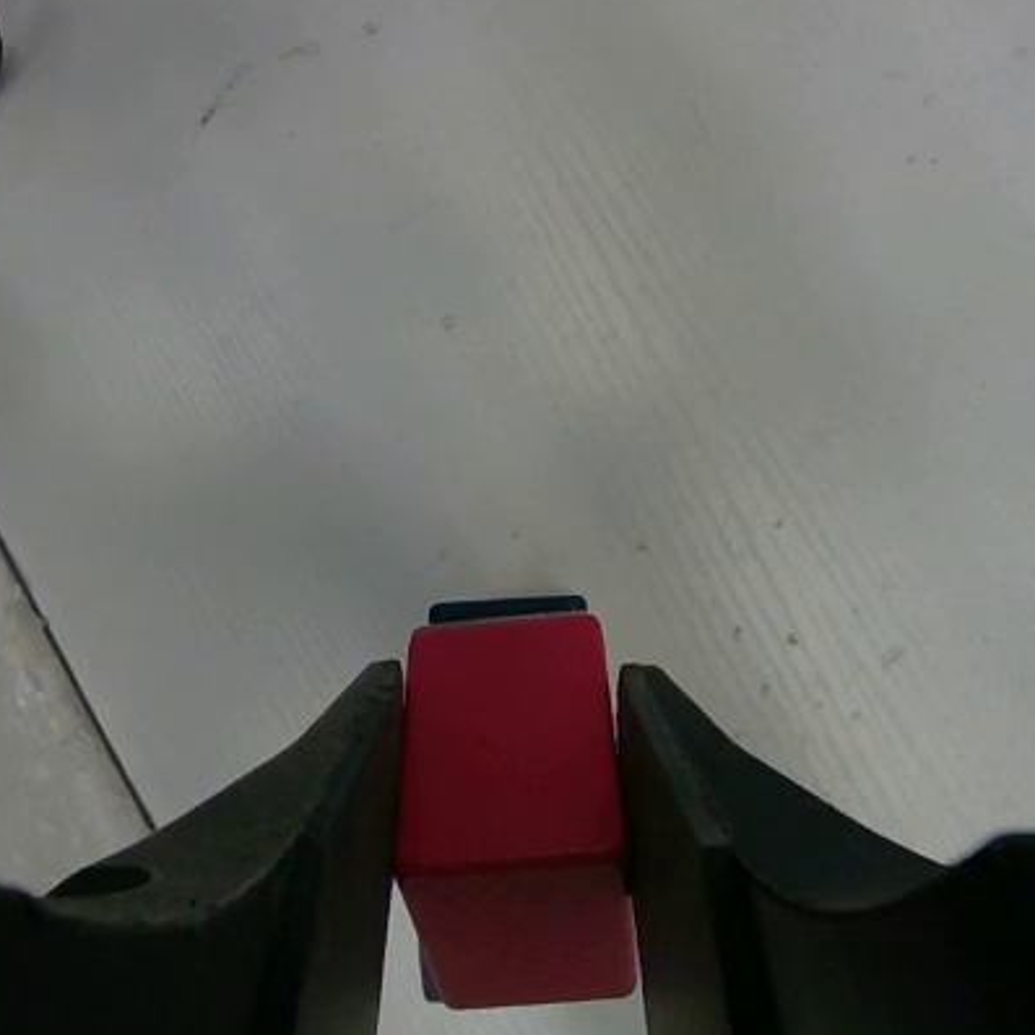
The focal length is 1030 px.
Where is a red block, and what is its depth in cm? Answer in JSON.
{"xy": [510, 825], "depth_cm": 13.4}
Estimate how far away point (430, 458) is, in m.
0.297
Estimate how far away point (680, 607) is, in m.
0.293
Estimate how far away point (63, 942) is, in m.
0.043
